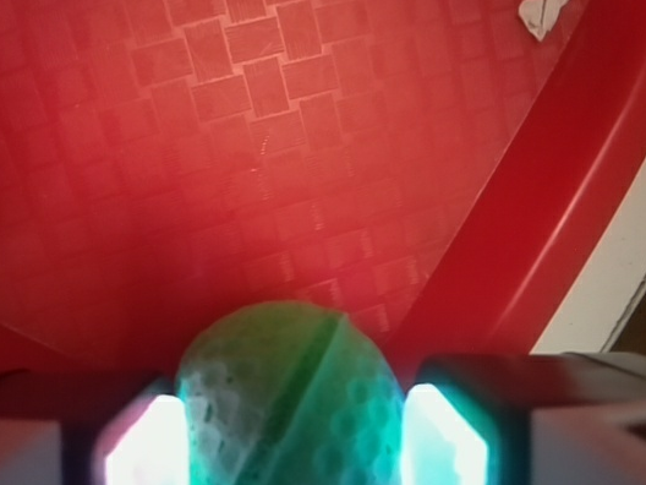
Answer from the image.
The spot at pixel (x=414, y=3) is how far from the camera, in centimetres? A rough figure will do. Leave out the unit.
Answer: 10
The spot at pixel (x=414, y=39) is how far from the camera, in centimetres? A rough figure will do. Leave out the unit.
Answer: 10
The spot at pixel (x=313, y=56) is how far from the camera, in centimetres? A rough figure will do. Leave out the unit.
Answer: 10
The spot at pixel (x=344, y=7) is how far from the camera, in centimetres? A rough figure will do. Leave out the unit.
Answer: 10
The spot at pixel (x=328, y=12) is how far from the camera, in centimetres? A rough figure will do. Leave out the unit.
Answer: 10
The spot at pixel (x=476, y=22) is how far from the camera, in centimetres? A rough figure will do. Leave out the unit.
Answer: 10
